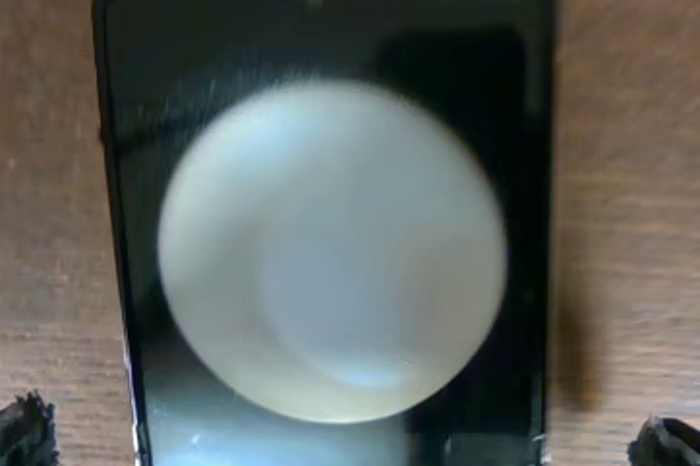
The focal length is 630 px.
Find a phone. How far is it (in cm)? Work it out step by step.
Position in the image: (325, 68)
Edges: (116, 252), (548, 252)
Span in pixels = 548 - 116 = 432 px
Physical span ≈ 7.2 cm
Depth = focal length · physical span / span in pixels = 630 · 7.2 / 432 = 10.5 cm
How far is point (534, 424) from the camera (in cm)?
10.6
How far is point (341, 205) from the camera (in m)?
0.099
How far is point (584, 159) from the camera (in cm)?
10.2
